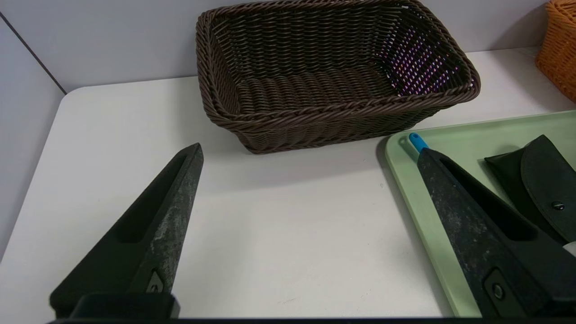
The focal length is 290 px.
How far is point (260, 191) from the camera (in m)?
0.341
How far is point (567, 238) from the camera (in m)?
0.284
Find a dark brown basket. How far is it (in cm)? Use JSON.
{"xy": [326, 72], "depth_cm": 44.2}
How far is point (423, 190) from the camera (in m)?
0.342
